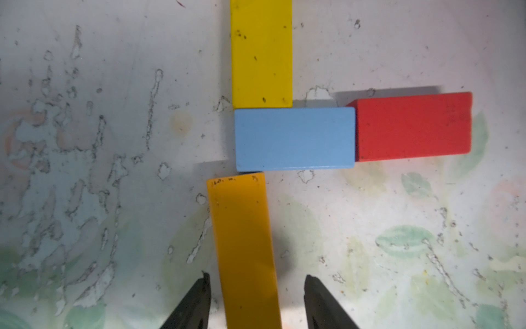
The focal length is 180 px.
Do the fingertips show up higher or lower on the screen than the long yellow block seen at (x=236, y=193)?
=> Lower.
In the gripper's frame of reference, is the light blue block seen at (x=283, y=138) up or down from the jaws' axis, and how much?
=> Up: 6.1 cm.
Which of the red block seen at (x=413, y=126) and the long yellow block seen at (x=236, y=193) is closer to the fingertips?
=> The long yellow block.
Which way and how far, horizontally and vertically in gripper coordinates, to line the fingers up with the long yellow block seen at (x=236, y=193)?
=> Left: 1.1 cm, then up: 3.9 cm.
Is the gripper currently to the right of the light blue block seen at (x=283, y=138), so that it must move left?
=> No.
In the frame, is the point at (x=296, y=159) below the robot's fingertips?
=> No.
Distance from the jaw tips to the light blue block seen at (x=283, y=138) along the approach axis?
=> 2.4 cm.
